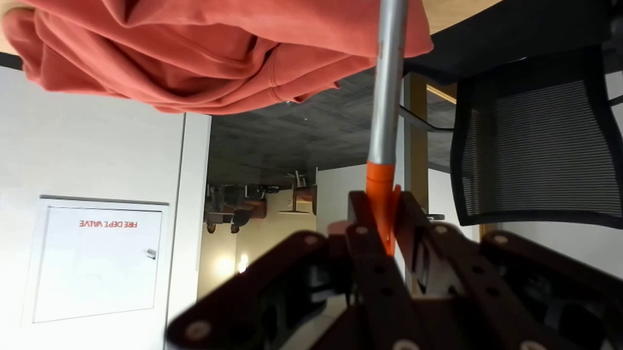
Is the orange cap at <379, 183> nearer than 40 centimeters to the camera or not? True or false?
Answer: True.
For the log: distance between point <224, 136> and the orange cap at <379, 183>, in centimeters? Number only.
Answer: 378.5
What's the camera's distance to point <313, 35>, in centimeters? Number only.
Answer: 30.5
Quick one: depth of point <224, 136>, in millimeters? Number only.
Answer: 3789
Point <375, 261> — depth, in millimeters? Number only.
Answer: 102
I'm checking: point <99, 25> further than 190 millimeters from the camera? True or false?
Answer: True.
